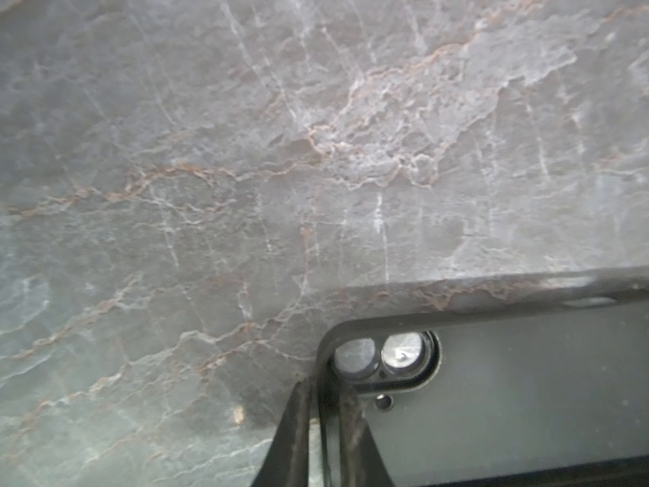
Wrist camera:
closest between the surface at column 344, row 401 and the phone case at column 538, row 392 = surface at column 344, row 401
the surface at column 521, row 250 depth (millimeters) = 100
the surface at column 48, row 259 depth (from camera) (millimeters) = 91
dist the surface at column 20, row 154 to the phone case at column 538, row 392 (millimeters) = 198
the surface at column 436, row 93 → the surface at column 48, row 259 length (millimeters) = 140
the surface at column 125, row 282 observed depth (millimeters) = 93
